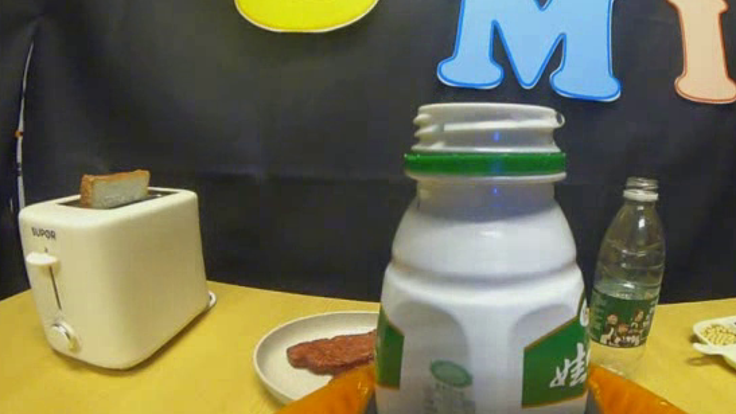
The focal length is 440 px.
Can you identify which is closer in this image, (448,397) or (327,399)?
(448,397)

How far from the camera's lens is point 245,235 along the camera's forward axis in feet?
2.412

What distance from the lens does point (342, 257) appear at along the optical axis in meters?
0.732

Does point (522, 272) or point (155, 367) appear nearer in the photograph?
point (522, 272)

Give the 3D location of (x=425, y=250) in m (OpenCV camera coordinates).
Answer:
(0.012, 0.011, 0.095)

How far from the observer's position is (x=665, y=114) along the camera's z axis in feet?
2.209

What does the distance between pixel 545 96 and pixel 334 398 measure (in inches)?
27.79

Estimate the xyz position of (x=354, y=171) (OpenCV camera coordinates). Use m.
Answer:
(-0.023, -0.065, 0.715)

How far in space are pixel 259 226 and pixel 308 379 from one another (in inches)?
16.05

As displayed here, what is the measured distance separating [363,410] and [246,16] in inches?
29.90

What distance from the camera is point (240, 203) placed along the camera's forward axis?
72.8cm

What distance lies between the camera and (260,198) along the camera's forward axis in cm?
72.6

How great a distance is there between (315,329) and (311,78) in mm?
459

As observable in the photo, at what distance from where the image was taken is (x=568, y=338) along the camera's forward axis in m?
0.089

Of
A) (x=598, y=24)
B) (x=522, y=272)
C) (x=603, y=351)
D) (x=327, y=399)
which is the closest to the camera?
(x=522, y=272)

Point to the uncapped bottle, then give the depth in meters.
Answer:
(482,336), 0.086 meters

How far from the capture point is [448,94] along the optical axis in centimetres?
69.5

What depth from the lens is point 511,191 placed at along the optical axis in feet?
0.293
